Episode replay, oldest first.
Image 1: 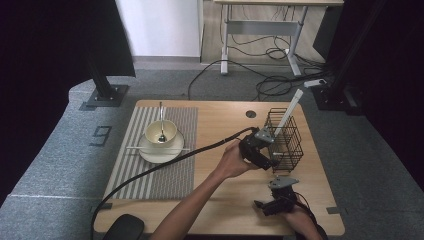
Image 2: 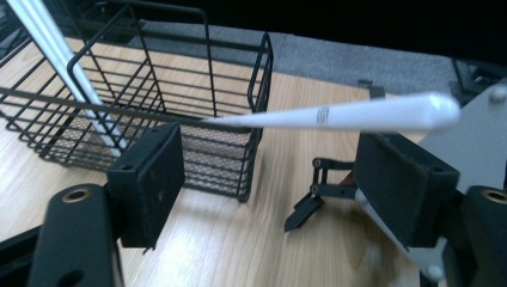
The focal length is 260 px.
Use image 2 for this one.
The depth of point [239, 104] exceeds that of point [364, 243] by 9 cm.
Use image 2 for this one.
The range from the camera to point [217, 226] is 25 cm.
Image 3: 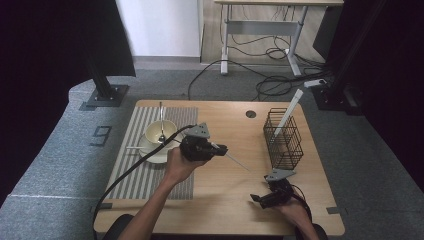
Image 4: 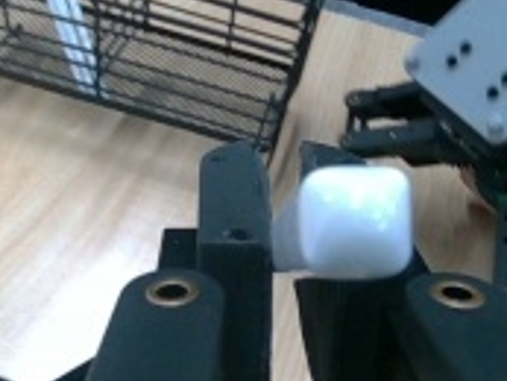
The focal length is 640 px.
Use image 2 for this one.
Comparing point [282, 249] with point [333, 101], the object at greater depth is point [333, 101].
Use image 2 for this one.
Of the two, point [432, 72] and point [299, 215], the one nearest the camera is point [299, 215].
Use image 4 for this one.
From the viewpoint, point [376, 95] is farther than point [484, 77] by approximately 8 cm.
